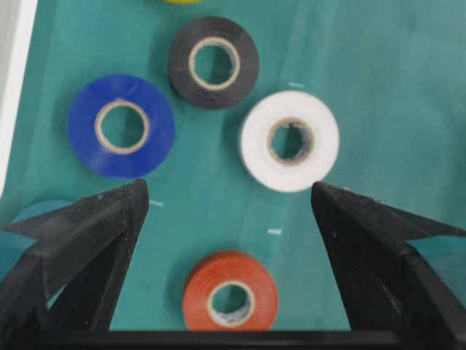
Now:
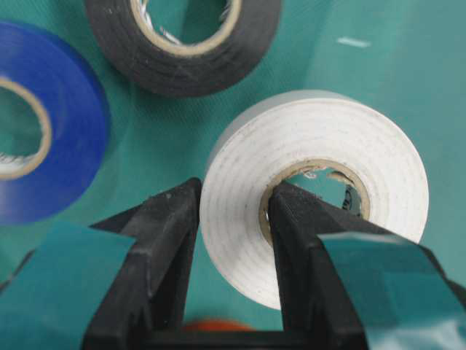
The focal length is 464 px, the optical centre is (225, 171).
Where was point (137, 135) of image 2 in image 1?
[187, 135]
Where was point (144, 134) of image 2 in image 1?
[191, 134]
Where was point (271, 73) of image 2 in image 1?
[255, 101]
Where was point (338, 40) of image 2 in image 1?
[287, 84]
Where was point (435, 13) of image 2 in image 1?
[335, 70]
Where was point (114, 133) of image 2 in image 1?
[175, 134]
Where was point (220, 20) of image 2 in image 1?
[229, 74]
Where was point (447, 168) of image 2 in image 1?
[355, 153]
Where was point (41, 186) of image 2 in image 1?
[141, 157]
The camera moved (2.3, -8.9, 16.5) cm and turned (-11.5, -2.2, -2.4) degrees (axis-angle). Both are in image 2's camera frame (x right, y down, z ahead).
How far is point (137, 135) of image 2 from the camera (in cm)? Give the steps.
In image 1: (187, 135)
Lens distortion: small
Corrected for the turn = (187, 135) rotated by (11.5, 2.2, 2.4) degrees = (207, 37)
Parallax in y = 37 - 135 = -98 px
Pixels from centre = 37 - 171 = -134 px
Depth = (focal length * move down - pixels from centre * move ahead) / parallax = (464 * (-8.9) - (-134) * 16.5) / (-98) = (-4129.6 - (-2211)) / (-98) = -1918.6 / (-98) = 19.6 cm
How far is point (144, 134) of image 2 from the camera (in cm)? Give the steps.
In image 1: (191, 134)
Lens distortion: small
Corrected for the turn = (191, 134) rotated by (11.5, 2.2, 2.4) degrees = (212, 37)
Parallax in y = 37 - 134 = -97 px
Pixels from centre = 37 - 171 = -134 px
Depth = (focal length * move down - pixels from centre * move ahead) / parallax = (464 * (-8.9) - (-134) * 16.5) / (-97) = (-4129.6 - (-2211)) / (-97) = -1918.6 / (-97) = 19.8 cm
